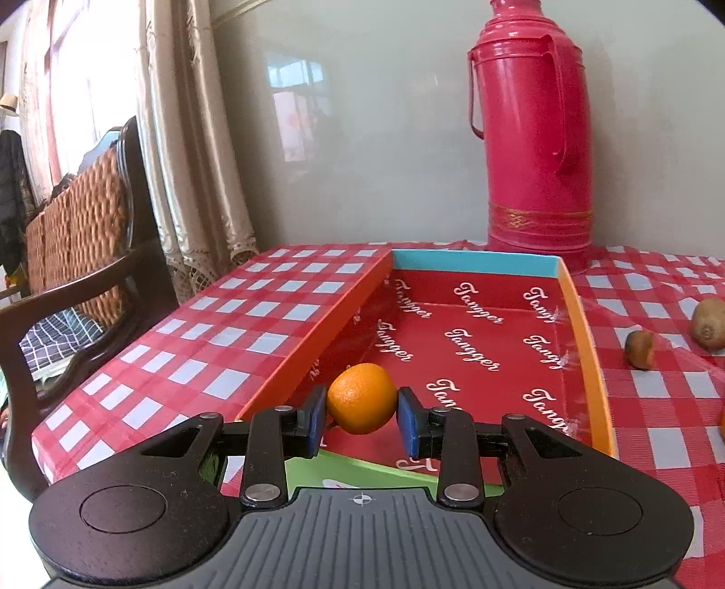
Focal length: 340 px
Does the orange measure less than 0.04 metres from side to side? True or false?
true
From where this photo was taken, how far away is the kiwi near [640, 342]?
0.191 metres
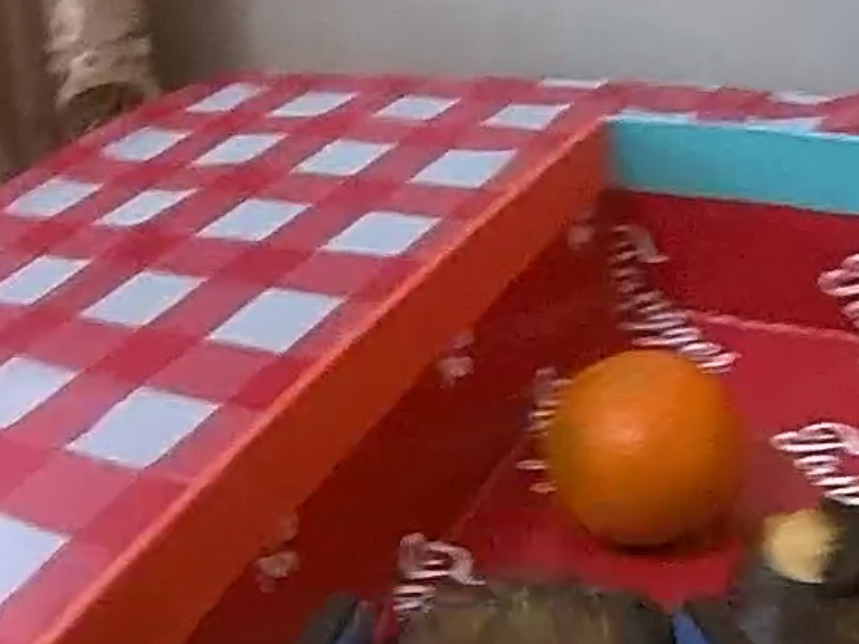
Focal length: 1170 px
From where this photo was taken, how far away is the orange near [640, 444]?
0.227 metres
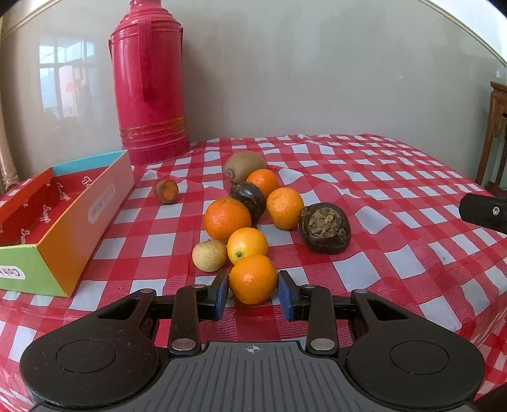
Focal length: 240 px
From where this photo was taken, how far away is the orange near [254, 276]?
0.136 metres
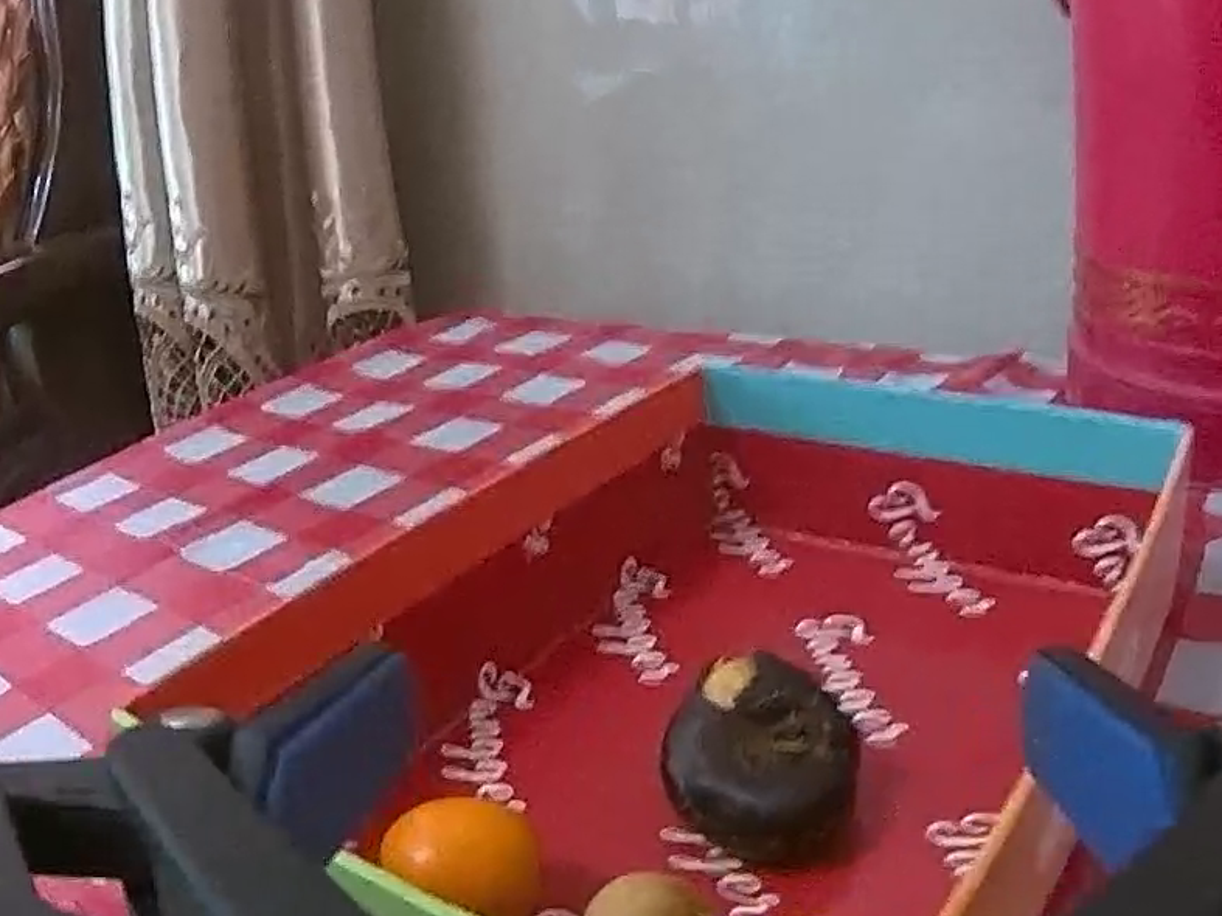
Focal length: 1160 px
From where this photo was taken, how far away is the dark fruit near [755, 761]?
0.241 metres
